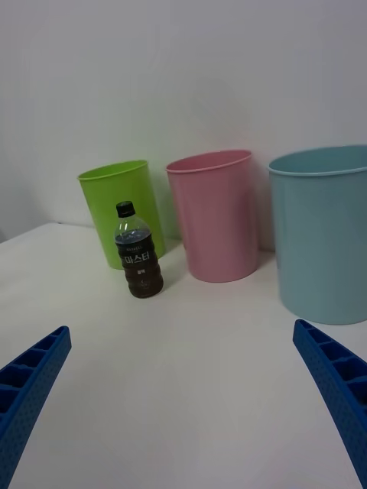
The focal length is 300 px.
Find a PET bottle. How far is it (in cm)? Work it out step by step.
Pixel: (139, 251)
Edge pixels: (123, 201), (149, 297)
Size in the image = sqrt((149 - 123)**2 + (297 - 201)**2) = 99 px
Real size ~ 18.7 cm
Distance = focal length * real size / size in the image = 300 * 18.7 / 99 = 56.7 cm
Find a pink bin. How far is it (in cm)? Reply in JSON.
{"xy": [212, 215], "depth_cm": 51.6}
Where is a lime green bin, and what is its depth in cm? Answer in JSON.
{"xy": [118, 187], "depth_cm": 61.5}
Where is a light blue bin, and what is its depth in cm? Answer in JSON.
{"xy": [325, 233], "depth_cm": 36.5}
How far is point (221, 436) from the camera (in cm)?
30.8
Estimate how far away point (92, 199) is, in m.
0.638
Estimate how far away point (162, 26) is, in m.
0.573
